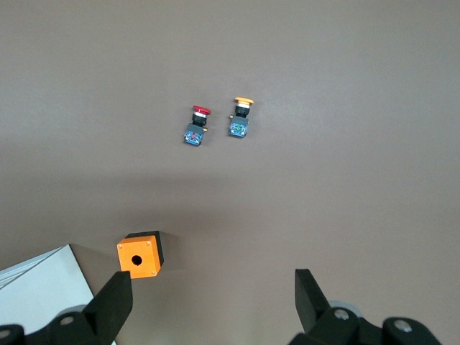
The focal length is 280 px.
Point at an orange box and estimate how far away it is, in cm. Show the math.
Location: (139, 249)
Endpoints: (137, 233), (144, 277)
Span in the image = √((144 - 137)² + (277 - 233)²) = 45 px
Real span ≈ 9.5 cm
Depth = focal length × real span / span in the image = 280 × 9.5 / 45 = 59.1 cm
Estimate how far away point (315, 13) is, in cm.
55.5
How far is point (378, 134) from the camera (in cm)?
58.9
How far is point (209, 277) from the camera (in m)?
0.64
